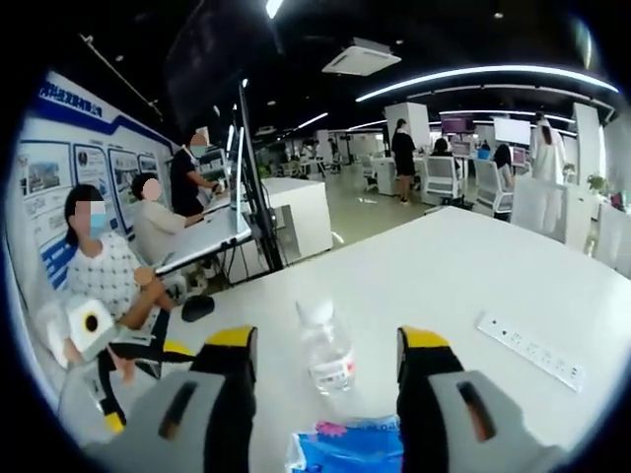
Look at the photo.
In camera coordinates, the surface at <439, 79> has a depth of 305 cm.
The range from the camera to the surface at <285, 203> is 189 cm.
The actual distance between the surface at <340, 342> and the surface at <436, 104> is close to 636 cm.
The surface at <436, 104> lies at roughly 422 cm from the camera.
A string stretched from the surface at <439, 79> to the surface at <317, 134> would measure 349 cm.
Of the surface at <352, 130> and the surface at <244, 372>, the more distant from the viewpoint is the surface at <352, 130>.
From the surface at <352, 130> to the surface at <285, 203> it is 473 cm.
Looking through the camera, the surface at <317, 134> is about 504 cm away.
